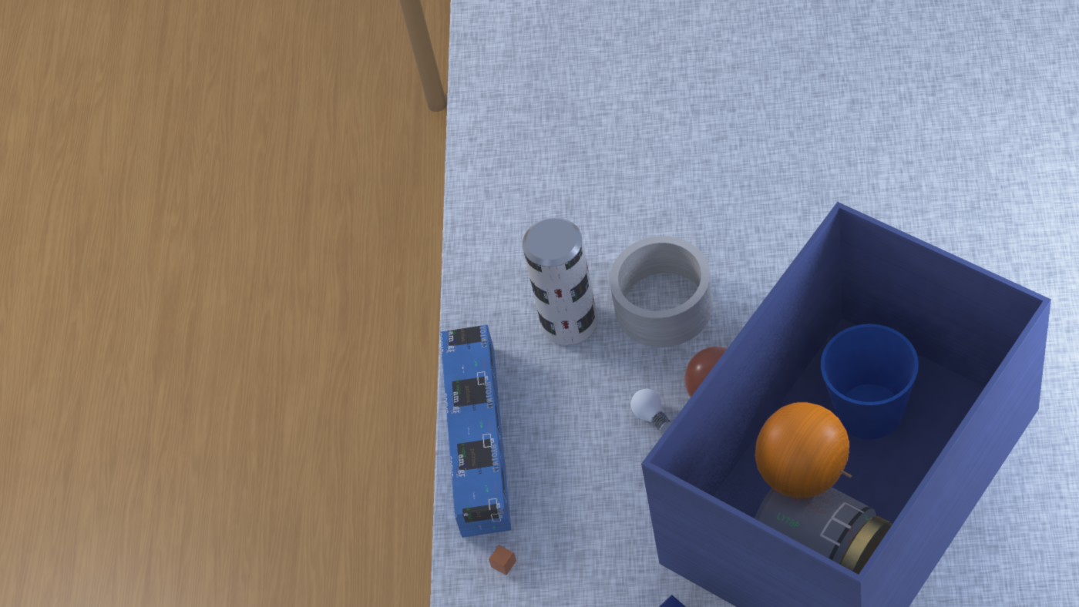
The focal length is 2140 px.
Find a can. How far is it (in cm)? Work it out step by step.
Location: (560, 280)
Endpoints: (532, 287), (588, 275)
Size in pixels = √((588 − 532)² + (287 − 275)²) = 57 px
Real size ≈ 5.1 cm
Depth = focal length × real size ÷ size in pixels = 2140 × 5.1 ÷ 57 = 191.5 cm
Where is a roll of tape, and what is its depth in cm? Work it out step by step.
Location: (653, 263)
Endpoints: (653, 236), (669, 346)
Size in pixels = √((669 − 653)² + (346 − 236)²) = 111 px
Real size ≈ 10.3 cm
Depth = focal length × real size ÷ size in pixels = 2140 × 10.3 ÷ 111 = 198.6 cm
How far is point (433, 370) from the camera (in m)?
2.83
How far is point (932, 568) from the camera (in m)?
1.79
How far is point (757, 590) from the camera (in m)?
1.75
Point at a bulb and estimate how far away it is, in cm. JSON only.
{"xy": [650, 408], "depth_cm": 189.8}
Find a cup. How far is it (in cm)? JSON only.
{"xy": [869, 378], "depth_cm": 189.6}
